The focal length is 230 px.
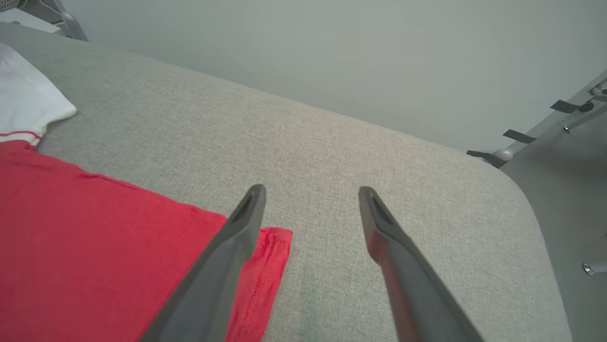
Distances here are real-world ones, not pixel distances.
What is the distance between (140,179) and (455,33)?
0.51m

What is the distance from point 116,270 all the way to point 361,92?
0.51 m

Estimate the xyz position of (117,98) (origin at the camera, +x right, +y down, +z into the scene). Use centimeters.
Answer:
(-22.6, -8.9, 28.1)

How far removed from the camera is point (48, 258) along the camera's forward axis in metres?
0.17

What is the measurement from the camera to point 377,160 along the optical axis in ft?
0.97

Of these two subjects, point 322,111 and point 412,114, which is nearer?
point 322,111

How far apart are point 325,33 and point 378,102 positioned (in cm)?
18.9

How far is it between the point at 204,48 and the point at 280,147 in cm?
42.9

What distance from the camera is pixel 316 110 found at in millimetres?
345

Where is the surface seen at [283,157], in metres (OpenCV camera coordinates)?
(-0.021, -0.015, 0.271)

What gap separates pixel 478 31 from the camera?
0.37 m

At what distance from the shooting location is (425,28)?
389 mm

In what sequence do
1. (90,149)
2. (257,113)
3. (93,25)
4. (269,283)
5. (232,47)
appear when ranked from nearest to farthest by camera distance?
1. (269,283)
2. (90,149)
3. (257,113)
4. (232,47)
5. (93,25)

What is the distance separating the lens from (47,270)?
0.17m

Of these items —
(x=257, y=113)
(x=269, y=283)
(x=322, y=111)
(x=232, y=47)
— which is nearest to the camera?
(x=269, y=283)

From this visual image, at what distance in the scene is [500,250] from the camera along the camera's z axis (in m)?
0.25

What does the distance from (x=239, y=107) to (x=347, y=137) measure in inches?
5.96

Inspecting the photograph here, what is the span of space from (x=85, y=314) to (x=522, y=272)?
1.341 ft

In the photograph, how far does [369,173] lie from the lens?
0.28m

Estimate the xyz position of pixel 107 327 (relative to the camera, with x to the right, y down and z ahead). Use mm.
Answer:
(-138, 112, 158)

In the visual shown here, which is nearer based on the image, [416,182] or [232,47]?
[416,182]

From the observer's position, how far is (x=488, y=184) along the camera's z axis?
0.32m

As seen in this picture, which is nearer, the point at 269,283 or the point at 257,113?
the point at 269,283
